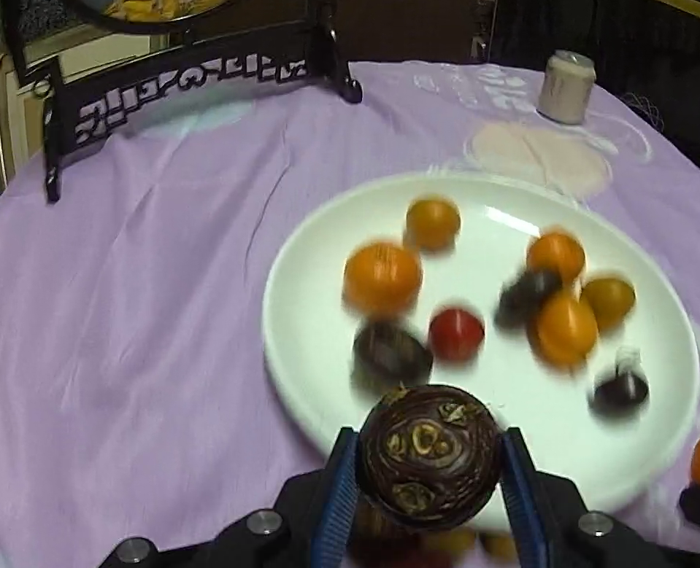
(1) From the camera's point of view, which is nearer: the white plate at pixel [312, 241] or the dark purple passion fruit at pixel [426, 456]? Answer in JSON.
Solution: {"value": "dark purple passion fruit"}
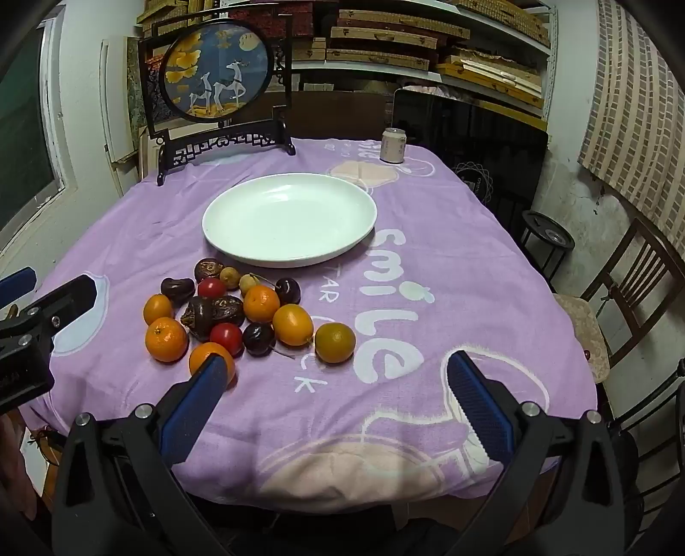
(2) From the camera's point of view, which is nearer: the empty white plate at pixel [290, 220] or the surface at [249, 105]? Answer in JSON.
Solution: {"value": "empty white plate at pixel [290, 220]"}
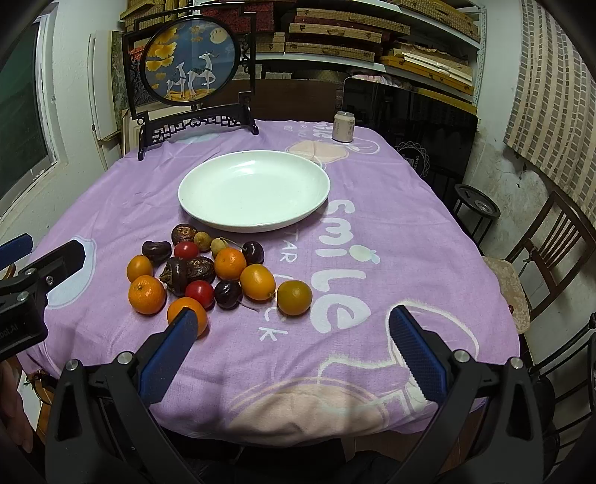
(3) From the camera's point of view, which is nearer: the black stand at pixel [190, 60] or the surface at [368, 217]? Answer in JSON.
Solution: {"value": "surface at [368, 217]"}
